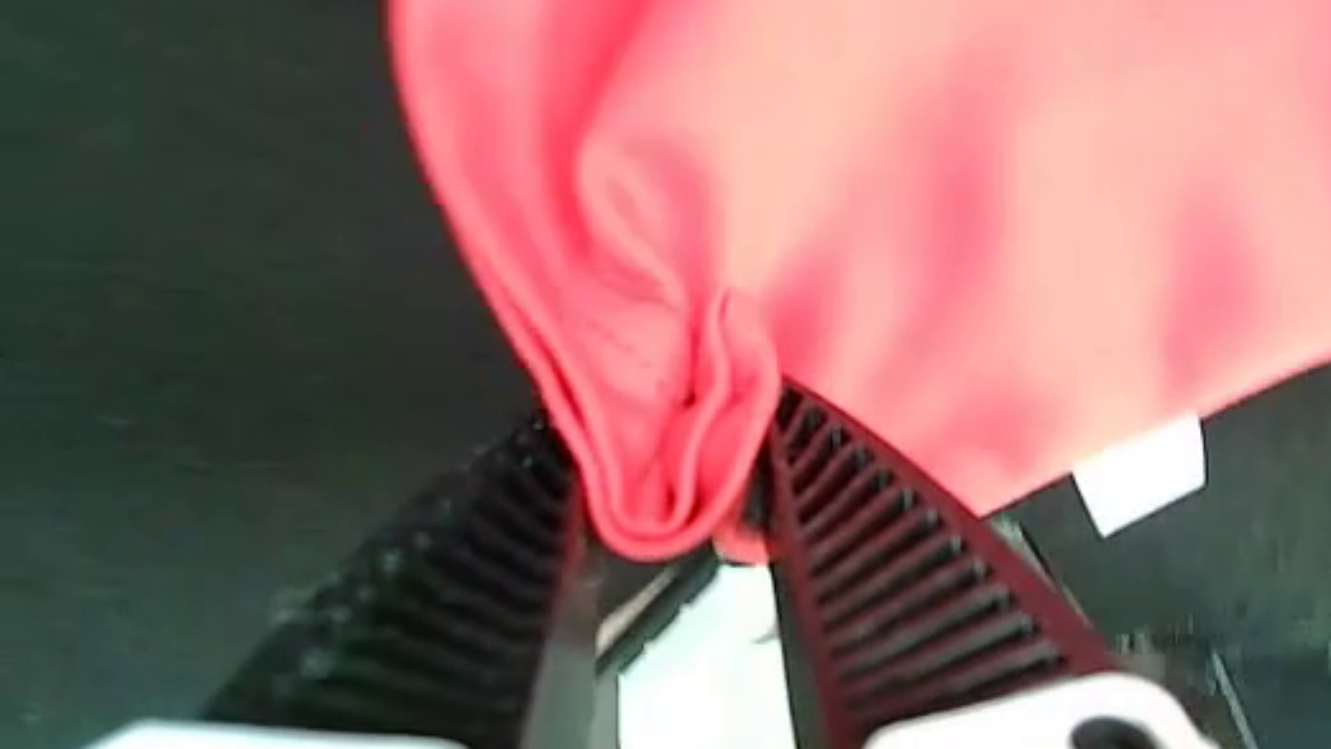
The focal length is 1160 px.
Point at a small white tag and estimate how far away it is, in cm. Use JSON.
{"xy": [1143, 474], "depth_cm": 20.1}
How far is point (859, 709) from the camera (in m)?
0.09
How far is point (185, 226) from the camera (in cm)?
17.1
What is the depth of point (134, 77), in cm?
15.7
